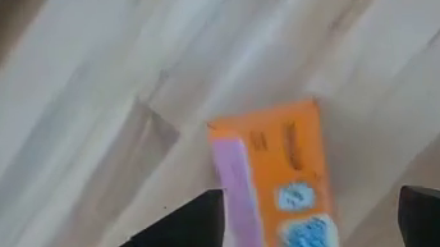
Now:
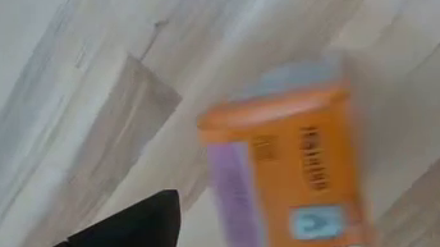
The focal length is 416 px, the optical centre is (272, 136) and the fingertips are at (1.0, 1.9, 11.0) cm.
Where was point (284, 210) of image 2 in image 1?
[272, 188]
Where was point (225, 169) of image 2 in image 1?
[228, 159]
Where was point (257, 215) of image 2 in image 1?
[252, 194]
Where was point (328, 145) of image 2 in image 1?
[302, 138]
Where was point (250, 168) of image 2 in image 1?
[246, 157]
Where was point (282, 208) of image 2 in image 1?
[270, 186]
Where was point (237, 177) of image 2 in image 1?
[237, 165]
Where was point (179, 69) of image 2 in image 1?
[180, 111]
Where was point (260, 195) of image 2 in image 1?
[254, 177]
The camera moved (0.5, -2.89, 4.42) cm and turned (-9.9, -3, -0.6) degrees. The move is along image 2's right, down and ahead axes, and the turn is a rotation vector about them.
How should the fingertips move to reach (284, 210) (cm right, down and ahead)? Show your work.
Match in image 1: (272, 188)
Lens distortion: small
Corrected for the turn = (272, 188) rotated by (9.9, 3, 0.6) degrees = (294, 116)
Parallax in y = 116 − 210 = -94 px
Pixels from centre = 116 − 136 = -20 px
Depth = (focal length × move down − pixels from centre × move ahead) / parallax = (416 × (-2.89) − (-20) × 4.42) / (-94) = (-1202.24 − (-88.4)) / (-94) = -1113.84 / (-94) = 11.8 cm
Right of the camera = (x − centre x) × depth / focal length = (284 − 272) × 11.8 / 416 = 0.3 cm
Down from the camera = (y − centre y) × depth / focal length = (210 − 136) × 11.8 / 416 = 2.1 cm
From the fingertips = (right, down, depth) − fingertips = (0.3, 2.1, 11.8) − (1.0, 1.9, 11.0) = (-0.7, 0.2, 0.8) cm
Is that point where the fingertips would close? maybe
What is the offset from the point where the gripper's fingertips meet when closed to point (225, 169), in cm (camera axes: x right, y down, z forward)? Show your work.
Match in image 1: (228, 159)
Lens distortion: small
Corrected for the turn = (228, 159) rotated by (9.9, 3, 0.6) degrees = (250, 87)
Parallax in y = 87 − 169 = -82 px
Pixels from centre = 87 − 136 = -49 px
Depth = (focal length × move down − pixels from centre × move ahead) / parallax = (416 × (-2.89) − (-49) × 4.42) / (-82) = (-1202.24 − (-216.58)) / (-82) = -985.66 / (-82) = 12.0 cm
Right of the camera = (x − centre x) × depth / focal length = (225 − 272) × 12.0 / 416 = -1.4 cm
Down from the camera = (y − centre y) × depth / focal length = (169 − 136) × 12.0 / 416 = 1.0 cm
From the fingertips = (right, down, depth) − fingertips = (-1.4, 1.0, 12.0) − (1.0, 1.9, 11.0) = (-2.4, -0.9, 1.0) cm
Is that point where the fingertips would close? maybe
